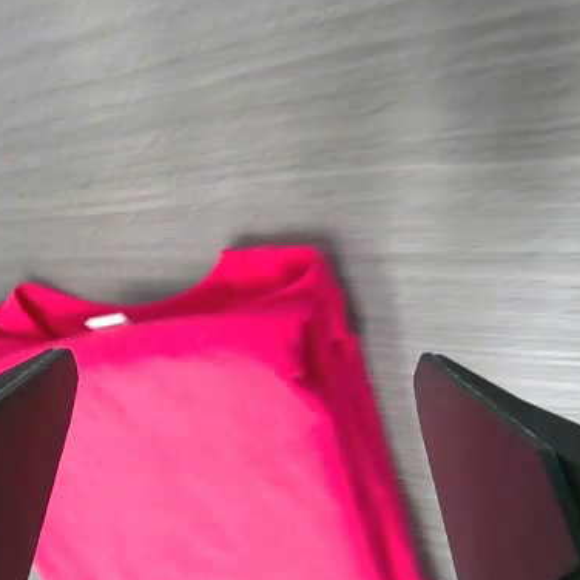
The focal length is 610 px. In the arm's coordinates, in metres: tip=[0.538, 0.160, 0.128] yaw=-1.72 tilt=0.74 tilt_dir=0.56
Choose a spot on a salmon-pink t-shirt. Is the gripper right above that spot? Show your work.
Salmon-pink t-shirt: at (224, 523)
Where the gripper would land: (381, 258)
Gap right in the image ≈ -0.053 m
Gap up in the image ≈ -0.127 m
Image right, in the arm's axes = (cos(yaw), sin(yaw)) = (cos(-1.72), sin(-1.72)) = (-0.149, -0.989)
Image up, in the arm's axes = (-sin(yaw), cos(yaw)) = (0.989, -0.149)
Move = gap right * image right + gap up * image up = -0.053 * (-0.149, -0.989) + (-0.127) * (0.989, -0.149) = (-0.118, 0.071) m
Target = tip + move = (0.538, 0.160) + (-0.118, 0.071) = (0.420, 0.231) m
Length of the move = sqrt((-0.118)^2 + 0.071^2) = 0.138 m
Lined up (within 0.02 m)? 0.138 >= 0.02, so no
